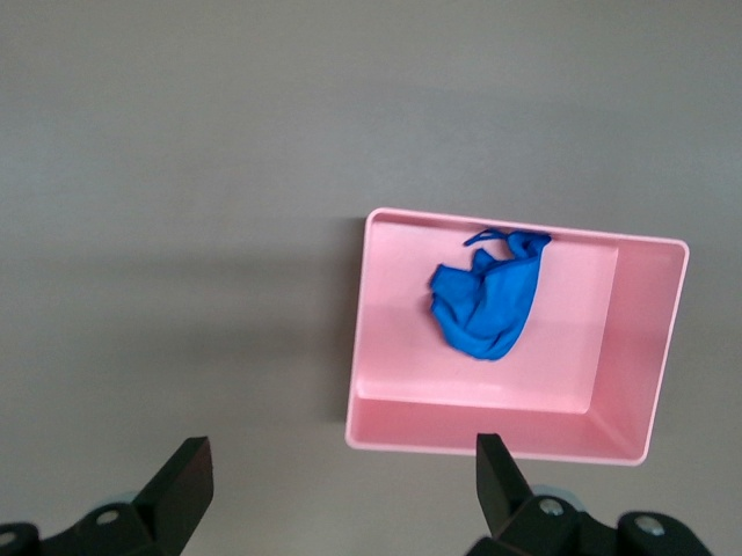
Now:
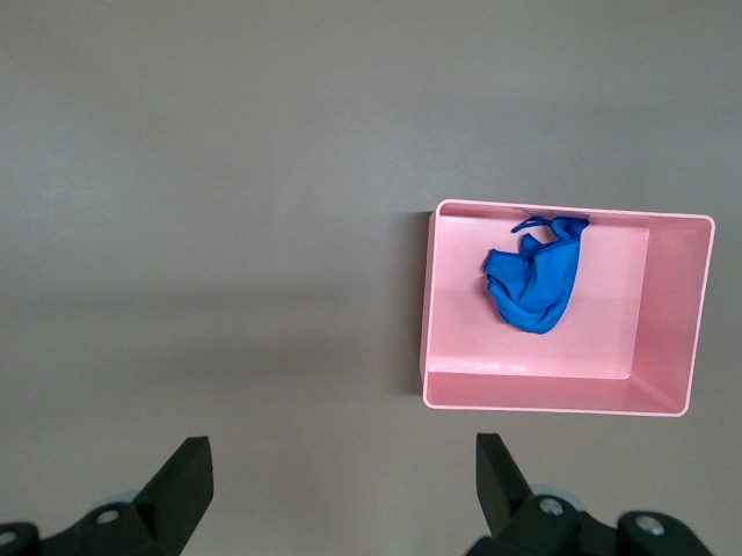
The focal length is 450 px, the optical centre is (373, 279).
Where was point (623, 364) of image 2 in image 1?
[581, 396]
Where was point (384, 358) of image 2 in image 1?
[313, 381]
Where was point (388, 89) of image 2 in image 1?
[327, 72]
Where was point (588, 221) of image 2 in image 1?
[550, 238]
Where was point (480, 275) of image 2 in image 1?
[425, 292]
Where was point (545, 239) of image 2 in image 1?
[500, 255]
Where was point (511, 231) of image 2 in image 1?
[464, 244]
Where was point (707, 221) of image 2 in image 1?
[681, 247]
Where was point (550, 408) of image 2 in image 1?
hidden
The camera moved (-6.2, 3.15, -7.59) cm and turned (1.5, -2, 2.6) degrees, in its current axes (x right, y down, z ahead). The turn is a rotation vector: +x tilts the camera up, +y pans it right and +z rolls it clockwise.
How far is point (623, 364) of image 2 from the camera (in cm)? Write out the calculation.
Match in image 1: (581, 396)
Lens distortion: small
Corrected for the turn = (581, 396) rotated by (-1.5, 2, -2.6) degrees = (607, 401)
Disparity in y = 401 - 364 = 37 px
Pixels from centre = 401 - 279 = 122 px
Depth = (focal length × move down - pixels from centre × move ahead) / disparity = (450 × 3.15 - 122 × (-7.59)) / 37 = (1417.5 - (-925.98)) / 37 = 2343.48 / 37 = 63.3 cm
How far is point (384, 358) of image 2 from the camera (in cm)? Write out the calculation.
Match in image 1: (313, 381)
Lens distortion: small
Corrected for the turn = (313, 381) rotated by (-1.5, 2, -2.6) degrees = (334, 395)
Disparity in x = 334 - 384 = -50 px
Pixels from centre = 334 - 373 = -39 px
Depth = (focal length × move right - pixels from centre × move ahead) / disparity = (450 × (-6.2) - (-39) × (-7.59)) / (-50) = (-2790 - 296.01) / (-50) = -3086.01 / (-50) = 61.7 cm
